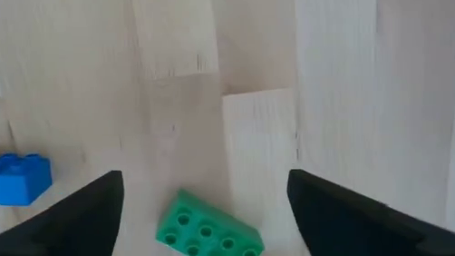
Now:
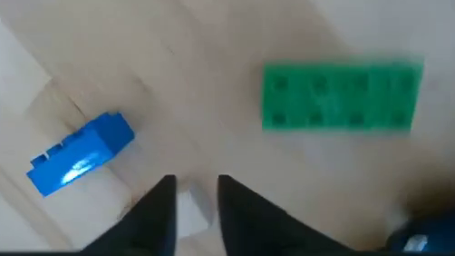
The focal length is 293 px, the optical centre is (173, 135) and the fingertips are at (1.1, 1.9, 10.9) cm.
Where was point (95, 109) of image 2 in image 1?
[29, 145]
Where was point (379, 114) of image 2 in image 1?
out of view
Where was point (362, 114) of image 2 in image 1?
out of view
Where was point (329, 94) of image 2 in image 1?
[209, 237]
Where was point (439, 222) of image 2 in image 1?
out of view
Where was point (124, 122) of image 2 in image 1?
[49, 169]
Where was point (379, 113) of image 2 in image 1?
out of view
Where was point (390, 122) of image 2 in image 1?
out of view
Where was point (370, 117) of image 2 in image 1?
out of view
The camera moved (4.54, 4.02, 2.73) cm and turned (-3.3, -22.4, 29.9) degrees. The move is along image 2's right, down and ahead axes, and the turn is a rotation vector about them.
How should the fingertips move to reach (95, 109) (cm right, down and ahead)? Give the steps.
In image 1: (29, 145)
Lens distortion: small
With the camera's turn undone = (29, 145) rotated by (3.3, 22.4, -29.9) degrees = (166, 164)
Parallax in x = 166 - 95 = 71 px
Pixels from centre = 166 - 173 = -7 px
Depth = (focal length * move right - pixels from centre * move ahead) / parallax = (293 * 4.54 - (-7) * 2.73) / 71 = (1330.22 - (-19.11)) / 71 = 1349.33 / 71 = 19.0 cm
Right of the camera = (x - centre x) * depth / focal length = (95 - 173) * 19.0 / 293 = -5.1 cm
Down from the camera = (y - centre y) * depth / focal length = (109 - 135) * 19.0 / 293 = -1.7 cm
Offset = (right, down, depth) - fingertips = (-5.1, -1.7, 19.0) - (1.1, 1.9, 10.9) = (-6.2, -3.6, 8.1) cm
Between the fingers? no
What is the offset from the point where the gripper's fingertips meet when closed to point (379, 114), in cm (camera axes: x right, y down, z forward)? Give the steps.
In image 1: out of view, so can't triangulate
Estimated depth ≈ 12.6 cm
Right of the camera = (x - centre x) * depth / focal length = (379 - 173) * 12.6 / 293 = 8.9 cm
Down from the camera = (y - centre y) * depth / focal length = (114 - 135) * 12.6 / 293 = -0.9 cm
Offset = (right, down, depth) - fingertips = (8.9, -0.9, 12.6) - (1.1, 1.9, 10.9) = (7.8, -2.8, 1.7) cm
Between the fingers? no
